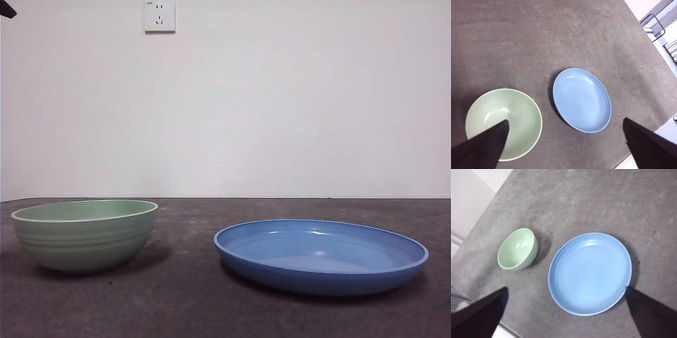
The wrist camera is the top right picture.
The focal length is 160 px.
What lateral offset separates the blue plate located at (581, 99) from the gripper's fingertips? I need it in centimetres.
right 4.4 centimetres
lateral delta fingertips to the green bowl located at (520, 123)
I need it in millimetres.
left 105 millimetres
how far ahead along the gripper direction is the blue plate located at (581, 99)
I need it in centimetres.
~33.0 centimetres
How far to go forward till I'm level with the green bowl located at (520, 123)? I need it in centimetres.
~20.4 centimetres
